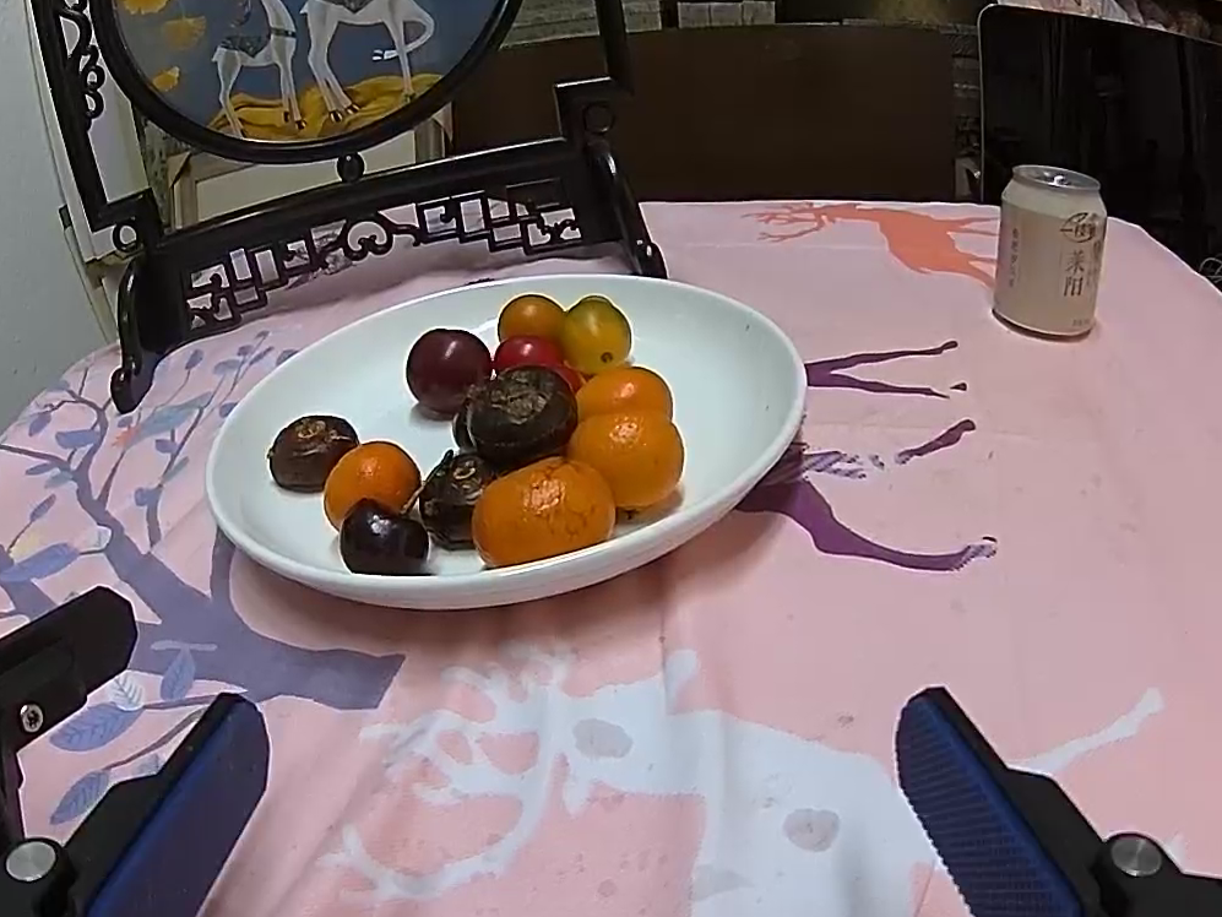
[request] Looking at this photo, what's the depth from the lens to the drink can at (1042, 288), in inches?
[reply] 14 inches
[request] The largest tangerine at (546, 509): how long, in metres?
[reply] 0.04 metres
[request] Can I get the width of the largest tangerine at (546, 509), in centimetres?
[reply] 3 centimetres
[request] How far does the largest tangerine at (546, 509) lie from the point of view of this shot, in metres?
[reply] 0.23 metres
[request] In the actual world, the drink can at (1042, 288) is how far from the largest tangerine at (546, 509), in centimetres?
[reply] 31 centimetres
